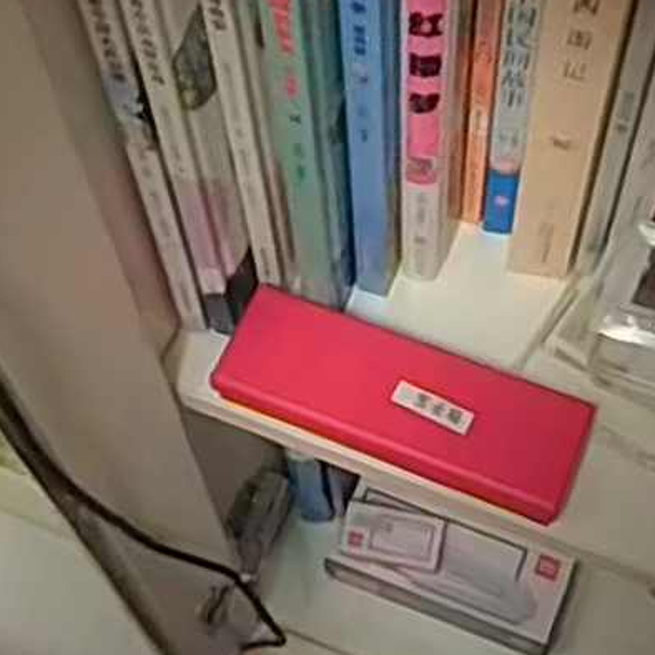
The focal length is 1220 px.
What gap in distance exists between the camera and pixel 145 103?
1.426ft

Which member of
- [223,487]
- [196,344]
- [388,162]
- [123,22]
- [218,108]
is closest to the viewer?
[123,22]

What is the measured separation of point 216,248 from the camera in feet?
1.72

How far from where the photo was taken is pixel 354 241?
1.798ft

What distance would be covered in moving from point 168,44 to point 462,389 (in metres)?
0.20

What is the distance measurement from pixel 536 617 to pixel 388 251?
1.257ft

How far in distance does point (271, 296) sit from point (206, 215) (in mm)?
63

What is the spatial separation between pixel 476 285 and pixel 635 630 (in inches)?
16.01

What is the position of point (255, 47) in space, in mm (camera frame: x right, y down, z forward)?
(-26, -101, 438)

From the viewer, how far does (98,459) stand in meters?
0.53

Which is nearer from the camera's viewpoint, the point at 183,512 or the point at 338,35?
the point at 338,35

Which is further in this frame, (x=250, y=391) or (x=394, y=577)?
(x=394, y=577)

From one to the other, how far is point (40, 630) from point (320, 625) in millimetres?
451

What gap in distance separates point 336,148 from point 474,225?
133 mm

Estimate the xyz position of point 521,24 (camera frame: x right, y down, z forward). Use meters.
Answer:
(0.075, -0.118, 0.468)

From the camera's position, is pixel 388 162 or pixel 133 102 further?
pixel 388 162

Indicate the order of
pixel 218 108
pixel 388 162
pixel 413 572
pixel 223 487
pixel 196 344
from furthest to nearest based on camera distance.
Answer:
1. pixel 413 572
2. pixel 223 487
3. pixel 196 344
4. pixel 388 162
5. pixel 218 108

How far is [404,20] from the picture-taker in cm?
43.5

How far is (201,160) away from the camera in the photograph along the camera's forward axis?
1.543 feet

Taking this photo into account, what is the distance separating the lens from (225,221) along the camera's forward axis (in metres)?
0.51

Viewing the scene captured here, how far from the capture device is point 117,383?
20.13 inches

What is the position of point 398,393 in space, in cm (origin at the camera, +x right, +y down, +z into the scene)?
(3.1, 2.9, 53.1)

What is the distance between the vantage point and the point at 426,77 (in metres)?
0.46
